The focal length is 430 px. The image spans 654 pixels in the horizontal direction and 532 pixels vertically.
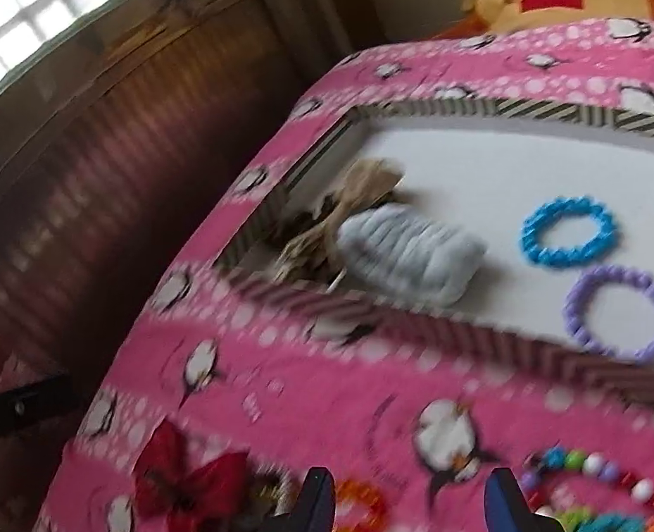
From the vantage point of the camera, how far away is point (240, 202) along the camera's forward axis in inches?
17.01

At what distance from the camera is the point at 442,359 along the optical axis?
227mm

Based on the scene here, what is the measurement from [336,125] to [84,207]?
12.10 inches

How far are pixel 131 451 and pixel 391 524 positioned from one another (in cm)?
21.1

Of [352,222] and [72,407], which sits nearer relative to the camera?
[72,407]

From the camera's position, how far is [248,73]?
0.652 m

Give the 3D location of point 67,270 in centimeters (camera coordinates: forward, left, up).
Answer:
(45.2, 30.8, 1.3)

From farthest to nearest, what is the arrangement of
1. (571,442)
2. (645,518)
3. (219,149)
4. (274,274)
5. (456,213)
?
1. (219,149)
2. (274,274)
3. (456,213)
4. (571,442)
5. (645,518)

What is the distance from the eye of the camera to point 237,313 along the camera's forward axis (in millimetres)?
330

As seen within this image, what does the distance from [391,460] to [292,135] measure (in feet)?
1.270

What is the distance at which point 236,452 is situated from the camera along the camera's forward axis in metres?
0.222

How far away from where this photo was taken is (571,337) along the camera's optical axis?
0.654 ft

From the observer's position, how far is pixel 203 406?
280 mm

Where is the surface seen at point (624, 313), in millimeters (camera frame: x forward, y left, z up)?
(194, -159, -18)

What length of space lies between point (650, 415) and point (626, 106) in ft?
0.977

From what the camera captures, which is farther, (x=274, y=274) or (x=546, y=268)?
(x=274, y=274)

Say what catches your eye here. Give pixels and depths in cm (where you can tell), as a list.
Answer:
- blue bead bracelet [571,237]
- purple bead bracelet [624,311]
- red bow [188,491]: 21.8 cm
- brown ribbon scrunchie [360,188]: 30.5 cm
- pale blue fluffy scrunchie [410,255]: 24.2 cm
- small orange bracelet [360,512]

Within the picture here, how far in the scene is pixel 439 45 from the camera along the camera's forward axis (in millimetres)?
517
